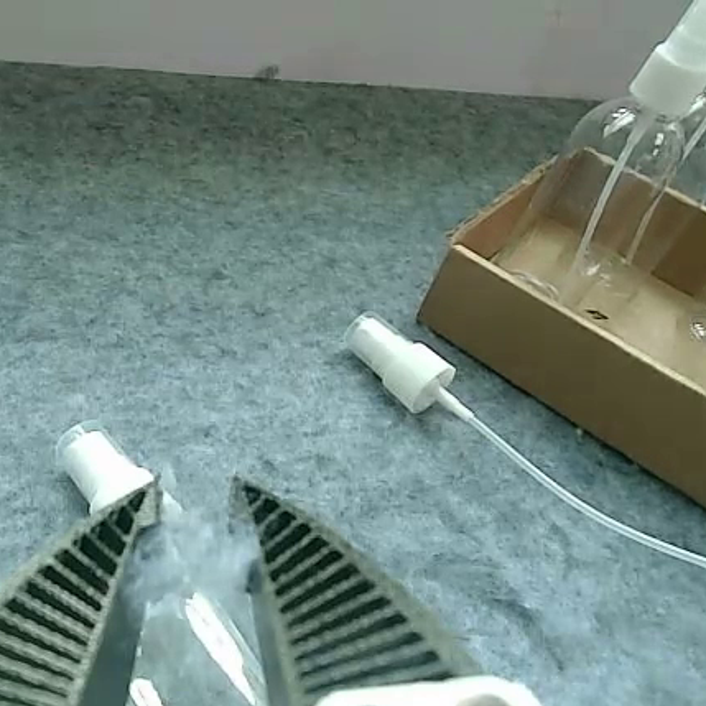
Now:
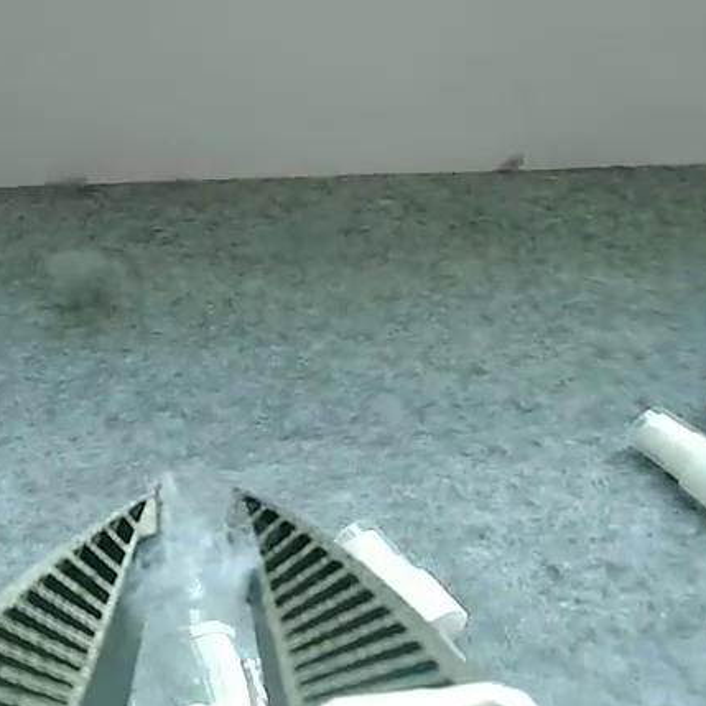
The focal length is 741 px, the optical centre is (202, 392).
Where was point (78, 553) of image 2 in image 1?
on the gripper
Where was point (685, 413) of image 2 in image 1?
[395, 319]
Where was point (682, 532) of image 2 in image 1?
[381, 425]
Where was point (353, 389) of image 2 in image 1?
[94, 290]
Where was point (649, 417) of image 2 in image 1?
[361, 321]
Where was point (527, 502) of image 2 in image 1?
[251, 402]
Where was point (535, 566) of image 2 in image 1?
[253, 461]
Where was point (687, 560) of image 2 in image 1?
[383, 450]
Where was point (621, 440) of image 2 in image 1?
[339, 342]
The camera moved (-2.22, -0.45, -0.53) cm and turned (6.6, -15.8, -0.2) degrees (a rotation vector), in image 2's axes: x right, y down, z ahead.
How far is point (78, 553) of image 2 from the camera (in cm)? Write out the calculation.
In image 1: it moves with the camera, so can't triangulate
Depth ≈ 11.6 cm
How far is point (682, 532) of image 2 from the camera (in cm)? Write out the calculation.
In image 1: (381, 425)
Lens distortion: small
With the camera's turn undone = (381, 425) rotated by (-6.6, 15.8, 0.2) degrees = (623, 522)
Disparity in x = 623 − 682 = -59 px
Pixels from centre = 623 − 202 = 421 px
Depth = (focal length × move right − pixels from centre × move ahead) / disparity = (741 × (-2.22) − 421 × (-0.53)) / (-59) = (-1645.02 − (-223.13)) / (-59) = -1421.89 / (-59) = 24.1 cm
